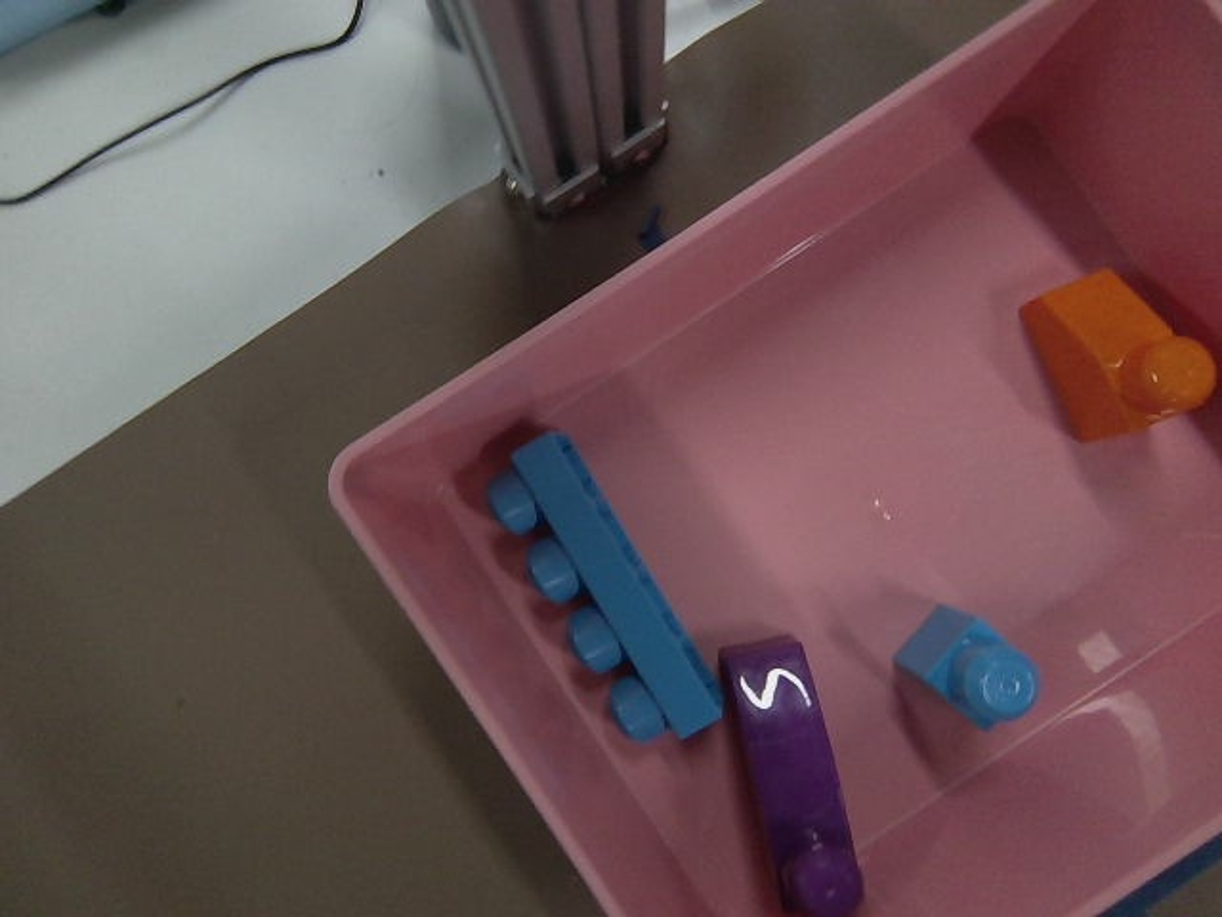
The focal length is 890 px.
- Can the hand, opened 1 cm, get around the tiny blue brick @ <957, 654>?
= Nope
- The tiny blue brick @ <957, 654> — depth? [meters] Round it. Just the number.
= 0.33
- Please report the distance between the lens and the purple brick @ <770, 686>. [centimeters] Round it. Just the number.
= 34
